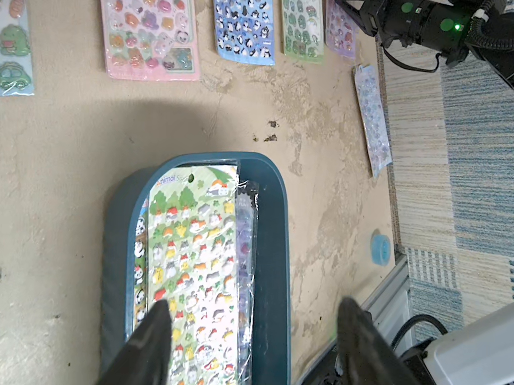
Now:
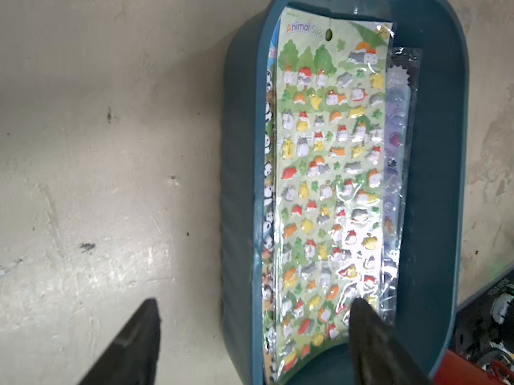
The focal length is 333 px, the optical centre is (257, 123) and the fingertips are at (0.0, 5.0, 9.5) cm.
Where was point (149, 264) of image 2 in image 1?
out of view
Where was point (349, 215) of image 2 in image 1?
[211, 316]
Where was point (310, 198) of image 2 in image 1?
[177, 310]
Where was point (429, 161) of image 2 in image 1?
[268, 263]
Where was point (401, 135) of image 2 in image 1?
[249, 244]
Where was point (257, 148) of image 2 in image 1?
[129, 284]
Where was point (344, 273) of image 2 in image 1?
[208, 367]
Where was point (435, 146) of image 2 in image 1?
[271, 253]
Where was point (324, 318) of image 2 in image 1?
out of view
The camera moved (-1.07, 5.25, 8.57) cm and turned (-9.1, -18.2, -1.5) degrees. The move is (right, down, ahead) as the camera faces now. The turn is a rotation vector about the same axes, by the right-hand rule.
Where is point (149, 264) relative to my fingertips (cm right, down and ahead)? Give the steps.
Match in image 1: out of view, so can't triangulate
Estimated depth: about 19.1 cm
Right of the camera: about -6.2 cm
Down from the camera: about 7.6 cm
Offset = (right, down, depth) - fingertips = (-6.2, 7.6, 19.1) - (0.0, 5.0, 9.5) = (-6.2, 2.6, 9.6) cm
Between the fingers? no
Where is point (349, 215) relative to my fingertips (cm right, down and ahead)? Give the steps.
Match in image 1: (211, 316)
Lens distortion: small
Without the rotation = (211, 316) rotated by (9.1, 18.2, 1.5) degrees = (313, 251)
Shift in x = 313 - 349 = -36 px
Pixels from centre = 313 - 257 = 56 px
Depth = (focal length * move right - pixels from centre * move ahead) / shift = (333 * (-1.07) - 56 * 8.57) / (-36) = (-356.31 - 479.92) / (-36) = -836.23 / (-36) = 23.2 cm
Right of the camera: about 6.4 cm
Down from the camera: about 6.0 cm
Offset = (right, down, depth) - fingertips = (6.4, 6.0, 23.2) - (0.0, 5.0, 9.5) = (6.4, 1.0, 13.7) cm
Between the fingers? no
